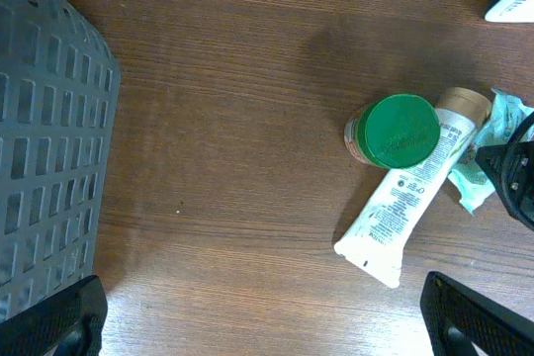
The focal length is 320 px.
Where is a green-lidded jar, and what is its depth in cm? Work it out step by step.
Pixel: (394, 129)
Opposite edges: (379, 102), (407, 166)
Size in the image = √((407 − 379)² + (166 − 102)²) = 70 px
Real size ≈ 6.1 cm
Depth = focal length × real size / size in the image = 320 × 6.1 / 70 = 27.9 cm
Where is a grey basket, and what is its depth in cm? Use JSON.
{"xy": [35, 69], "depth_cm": 20.2}
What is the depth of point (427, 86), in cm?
35.3
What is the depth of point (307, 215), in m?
0.37
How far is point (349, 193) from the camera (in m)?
0.37
